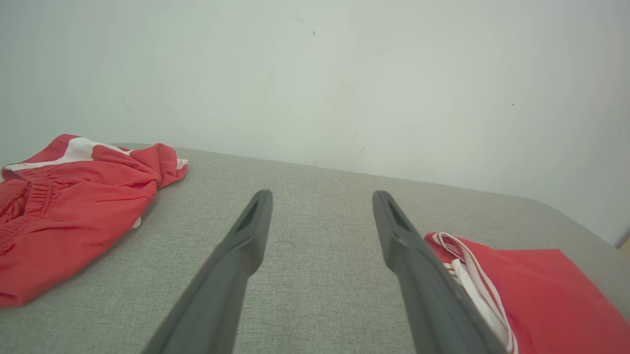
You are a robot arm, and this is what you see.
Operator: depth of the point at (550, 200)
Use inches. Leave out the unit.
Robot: 33
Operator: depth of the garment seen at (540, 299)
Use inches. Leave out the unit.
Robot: 9
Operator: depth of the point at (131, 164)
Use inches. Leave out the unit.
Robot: 12
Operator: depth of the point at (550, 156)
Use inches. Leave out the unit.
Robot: 30
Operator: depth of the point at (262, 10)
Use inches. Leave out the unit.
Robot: 21
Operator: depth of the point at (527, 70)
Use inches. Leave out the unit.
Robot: 25
